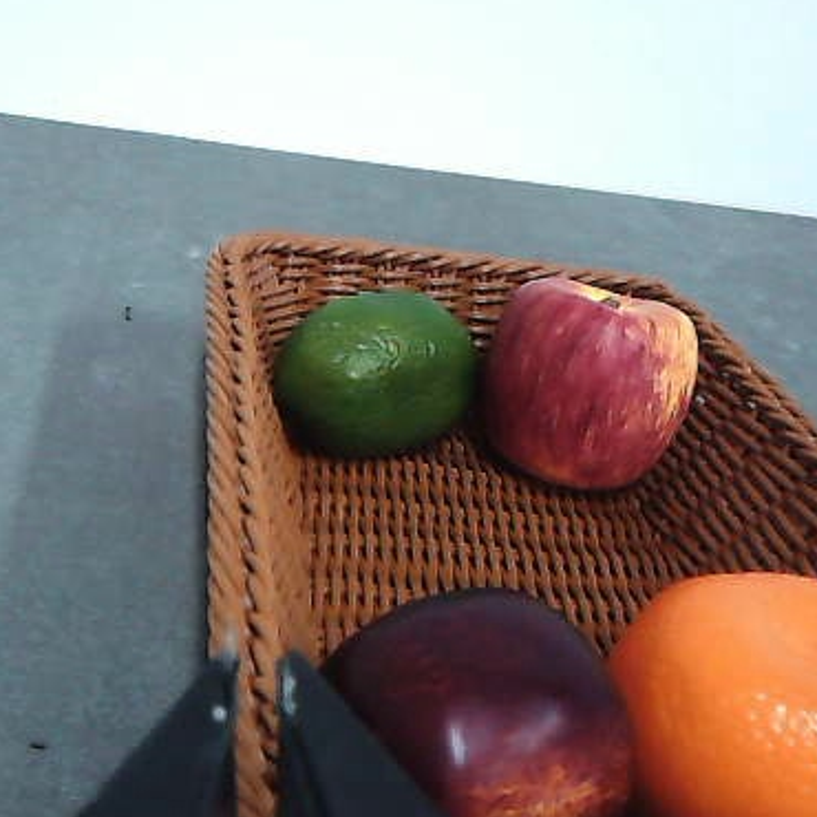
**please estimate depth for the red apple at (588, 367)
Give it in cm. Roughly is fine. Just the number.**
33

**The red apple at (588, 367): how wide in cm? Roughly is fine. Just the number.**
7

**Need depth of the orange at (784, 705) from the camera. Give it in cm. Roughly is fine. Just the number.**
21

